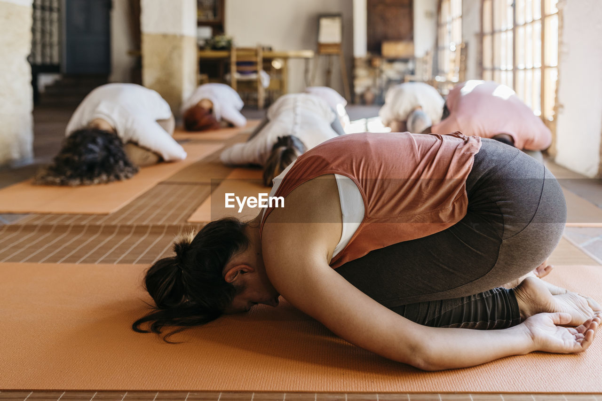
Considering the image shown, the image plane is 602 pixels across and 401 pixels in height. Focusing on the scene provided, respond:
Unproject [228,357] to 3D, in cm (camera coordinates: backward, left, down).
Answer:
(-143, 19, 41)

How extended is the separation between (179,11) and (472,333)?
661 cm

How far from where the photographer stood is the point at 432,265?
1396mm

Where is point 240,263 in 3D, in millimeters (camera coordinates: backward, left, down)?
(-1408, 155, 159)

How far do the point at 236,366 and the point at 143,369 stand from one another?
0.23 metres

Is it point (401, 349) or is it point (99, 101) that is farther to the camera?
point (99, 101)

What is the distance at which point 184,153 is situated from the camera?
4.55m

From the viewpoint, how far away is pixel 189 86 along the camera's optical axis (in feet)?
24.5

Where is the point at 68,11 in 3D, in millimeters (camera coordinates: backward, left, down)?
(-10141, 4262, -3473)

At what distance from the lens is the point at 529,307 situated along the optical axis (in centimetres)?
151

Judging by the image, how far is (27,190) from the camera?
348 cm

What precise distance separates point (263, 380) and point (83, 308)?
0.76 metres

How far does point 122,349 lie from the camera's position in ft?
4.84

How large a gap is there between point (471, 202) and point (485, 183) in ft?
0.20

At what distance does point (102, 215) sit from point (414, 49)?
8.51 metres

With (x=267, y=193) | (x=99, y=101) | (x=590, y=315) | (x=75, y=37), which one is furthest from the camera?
(x=75, y=37)

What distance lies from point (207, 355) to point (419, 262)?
60 cm

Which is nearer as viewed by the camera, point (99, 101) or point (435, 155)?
point (435, 155)

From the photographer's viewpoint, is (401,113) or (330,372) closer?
(330,372)

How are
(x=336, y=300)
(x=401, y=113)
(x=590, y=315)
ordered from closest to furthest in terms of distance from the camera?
(x=336, y=300)
(x=590, y=315)
(x=401, y=113)

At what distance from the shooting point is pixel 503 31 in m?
5.77

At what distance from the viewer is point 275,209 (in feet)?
4.34

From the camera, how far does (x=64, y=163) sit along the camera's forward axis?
356cm
